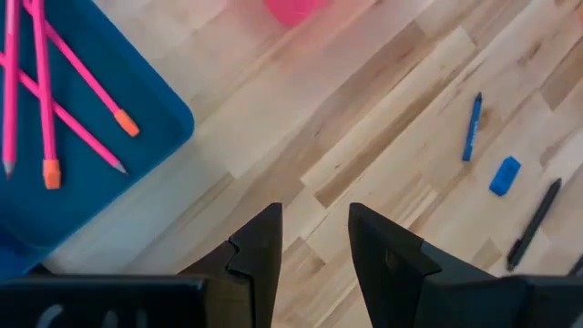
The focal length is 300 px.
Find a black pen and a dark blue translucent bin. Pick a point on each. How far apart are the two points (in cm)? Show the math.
Black pen: at (521, 245), depth ≈ 38.3 cm
Dark blue translucent bin: at (43, 214), depth ≈ 25.5 cm
Gap in the image plane ≈ 52.1 cm
Depth gap = 38.3 - 25.5 = 12.8 cm
Straight-line distance = sqrt(gap in the image plane^2 + depth gap^2) = sqrt(52.1^2 + 12.8^2) = 53.6 cm
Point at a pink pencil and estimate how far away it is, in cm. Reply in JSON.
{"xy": [69, 121], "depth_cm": 25.5}
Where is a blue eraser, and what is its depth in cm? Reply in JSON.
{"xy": [506, 173], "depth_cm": 37.8}
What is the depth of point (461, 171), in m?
0.365
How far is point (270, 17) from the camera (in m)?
0.307
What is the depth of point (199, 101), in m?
0.290
